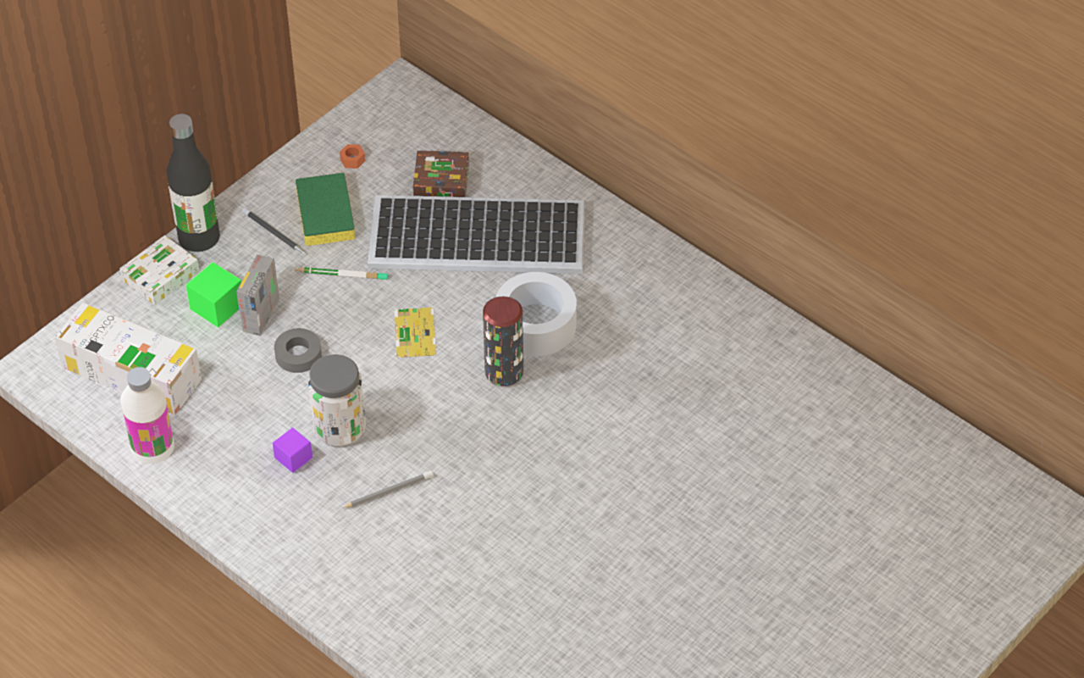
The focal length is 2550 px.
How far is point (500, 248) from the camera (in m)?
3.584
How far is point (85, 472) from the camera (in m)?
4.202
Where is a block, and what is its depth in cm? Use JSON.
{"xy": [292, 450], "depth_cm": 333.6}
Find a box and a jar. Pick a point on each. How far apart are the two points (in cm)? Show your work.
Box: at (159, 269), depth ≈ 354.7 cm
Jar: at (336, 400), depth ≈ 330.7 cm
Offset in the image plane ≈ 31.8 cm
Depth offset = 354.7 - 330.7 = 24.0 cm
Total distance = sqrt(offset in the image plane^2 + depth offset^2) = sqrt(31.8^2 + 24.0^2) = 39.8 cm
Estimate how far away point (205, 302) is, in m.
3.492
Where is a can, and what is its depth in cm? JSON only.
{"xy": [503, 341], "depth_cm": 336.9}
